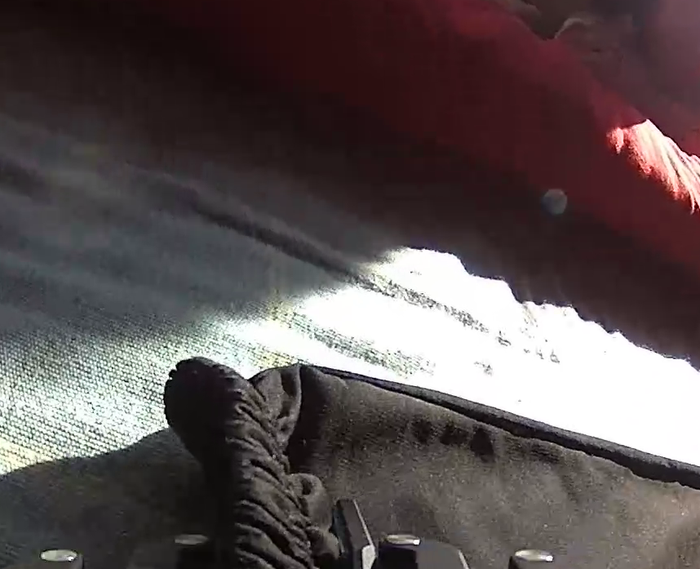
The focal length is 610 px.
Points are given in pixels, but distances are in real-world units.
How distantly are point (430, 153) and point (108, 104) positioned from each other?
0.671 ft

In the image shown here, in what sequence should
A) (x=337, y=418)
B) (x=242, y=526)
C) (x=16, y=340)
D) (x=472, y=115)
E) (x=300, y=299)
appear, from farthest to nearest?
(x=472, y=115), (x=300, y=299), (x=337, y=418), (x=16, y=340), (x=242, y=526)

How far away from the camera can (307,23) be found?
1.081 feet

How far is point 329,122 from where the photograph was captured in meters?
0.356

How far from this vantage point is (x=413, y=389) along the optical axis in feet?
0.682

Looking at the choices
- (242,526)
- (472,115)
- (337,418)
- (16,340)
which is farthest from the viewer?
(472,115)

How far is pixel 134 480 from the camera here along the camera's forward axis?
0.138 meters

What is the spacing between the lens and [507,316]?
30.0cm

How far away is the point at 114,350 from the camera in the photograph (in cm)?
16.4

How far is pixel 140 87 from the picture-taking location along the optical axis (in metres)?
0.284

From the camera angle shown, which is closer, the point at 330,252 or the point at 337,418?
the point at 337,418

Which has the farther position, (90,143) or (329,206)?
(329,206)

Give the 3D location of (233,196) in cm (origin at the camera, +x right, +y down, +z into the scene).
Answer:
(-4.9, -3.8, 25.4)

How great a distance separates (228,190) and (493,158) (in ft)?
0.678

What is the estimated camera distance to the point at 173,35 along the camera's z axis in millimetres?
321

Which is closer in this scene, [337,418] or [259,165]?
[337,418]

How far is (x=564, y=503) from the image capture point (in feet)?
0.696

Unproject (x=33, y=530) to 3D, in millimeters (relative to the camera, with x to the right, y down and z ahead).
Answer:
(-70, 53, 113)

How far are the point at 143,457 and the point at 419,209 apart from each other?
0.225 metres

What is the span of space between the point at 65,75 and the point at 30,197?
0.334ft

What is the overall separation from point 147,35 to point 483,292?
236 millimetres

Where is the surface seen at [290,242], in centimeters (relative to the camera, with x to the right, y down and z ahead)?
(-2.4, -1.7, 24.8)

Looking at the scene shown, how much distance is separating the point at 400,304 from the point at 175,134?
0.128m
